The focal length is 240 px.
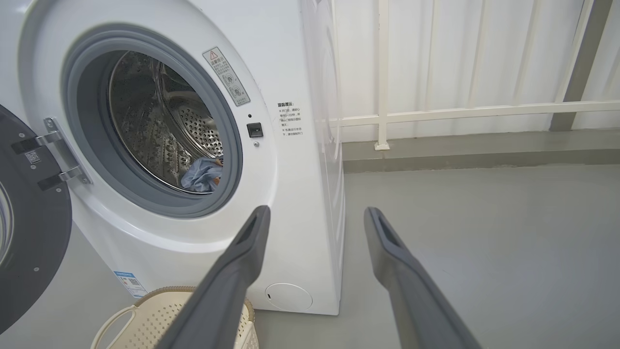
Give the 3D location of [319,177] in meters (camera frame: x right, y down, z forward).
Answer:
(0.015, 0.005, 0.360)

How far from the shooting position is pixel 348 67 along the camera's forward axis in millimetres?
1036

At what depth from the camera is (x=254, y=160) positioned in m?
0.384

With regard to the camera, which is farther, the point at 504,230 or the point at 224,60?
the point at 504,230

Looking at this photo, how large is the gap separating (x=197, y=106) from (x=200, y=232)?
39.7cm

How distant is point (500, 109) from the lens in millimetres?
1016

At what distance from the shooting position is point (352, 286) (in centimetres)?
60.9

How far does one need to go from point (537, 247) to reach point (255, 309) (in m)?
0.777

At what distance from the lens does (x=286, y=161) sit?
35.5 cm

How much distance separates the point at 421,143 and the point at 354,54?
21.43 inches

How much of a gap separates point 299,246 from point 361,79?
0.868 metres

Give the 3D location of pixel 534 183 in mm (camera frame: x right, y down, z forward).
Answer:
(882, 40, 903)

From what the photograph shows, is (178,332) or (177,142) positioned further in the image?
(177,142)

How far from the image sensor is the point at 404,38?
3.186 ft

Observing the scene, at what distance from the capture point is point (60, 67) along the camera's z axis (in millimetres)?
352

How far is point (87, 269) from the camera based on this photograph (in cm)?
77.5

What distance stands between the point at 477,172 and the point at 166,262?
3.935ft

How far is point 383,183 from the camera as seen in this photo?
1.049 metres

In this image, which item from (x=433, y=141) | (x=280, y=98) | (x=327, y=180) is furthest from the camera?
(x=433, y=141)

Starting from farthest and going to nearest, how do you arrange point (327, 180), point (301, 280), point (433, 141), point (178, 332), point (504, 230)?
1. point (433, 141)
2. point (504, 230)
3. point (301, 280)
4. point (327, 180)
5. point (178, 332)

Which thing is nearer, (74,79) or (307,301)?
(74,79)

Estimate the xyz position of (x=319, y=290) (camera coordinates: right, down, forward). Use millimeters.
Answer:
(21, 239, 485)

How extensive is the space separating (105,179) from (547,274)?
1019 millimetres
